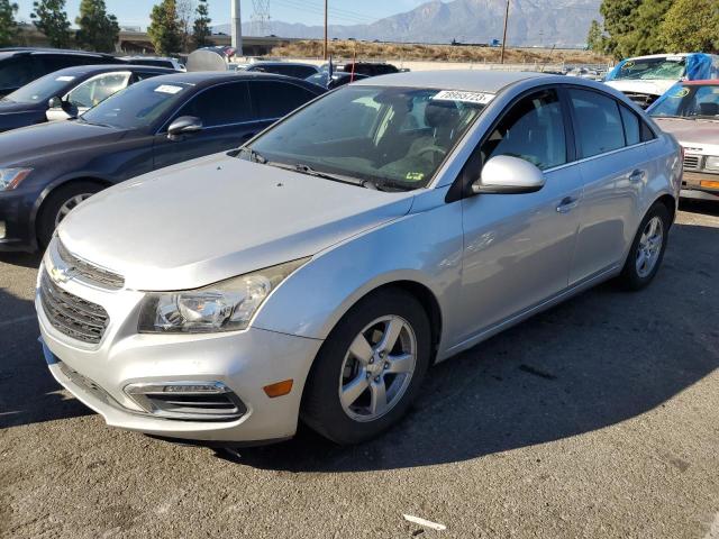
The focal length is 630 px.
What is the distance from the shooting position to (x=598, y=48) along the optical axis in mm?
37594

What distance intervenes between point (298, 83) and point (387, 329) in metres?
4.86

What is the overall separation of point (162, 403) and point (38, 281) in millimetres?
1090

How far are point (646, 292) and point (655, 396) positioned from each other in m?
1.78

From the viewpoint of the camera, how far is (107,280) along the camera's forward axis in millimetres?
2521

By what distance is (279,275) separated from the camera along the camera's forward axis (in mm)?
2463

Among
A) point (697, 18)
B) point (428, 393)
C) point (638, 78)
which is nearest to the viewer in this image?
point (428, 393)

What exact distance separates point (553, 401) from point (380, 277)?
137 cm

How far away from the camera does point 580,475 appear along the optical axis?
2.79m

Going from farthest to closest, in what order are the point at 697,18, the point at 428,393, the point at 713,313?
1. the point at 697,18
2. the point at 713,313
3. the point at 428,393

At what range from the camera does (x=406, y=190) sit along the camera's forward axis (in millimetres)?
3031

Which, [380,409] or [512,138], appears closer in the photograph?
[380,409]

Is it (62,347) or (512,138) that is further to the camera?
(512,138)

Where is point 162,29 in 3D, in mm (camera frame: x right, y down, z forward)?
(-16518, -20094, 52594)

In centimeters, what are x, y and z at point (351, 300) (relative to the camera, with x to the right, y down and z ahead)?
(-3, 13, 257)

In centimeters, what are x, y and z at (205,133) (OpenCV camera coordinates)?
(-150, -133, 611)

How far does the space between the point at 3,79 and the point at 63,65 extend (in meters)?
0.99

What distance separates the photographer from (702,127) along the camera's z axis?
790cm

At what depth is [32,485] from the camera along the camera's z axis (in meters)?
2.61

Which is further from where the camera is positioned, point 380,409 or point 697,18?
point 697,18

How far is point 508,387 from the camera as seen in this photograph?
11.5ft

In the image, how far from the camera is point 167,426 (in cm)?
247

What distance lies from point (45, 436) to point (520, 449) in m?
2.23
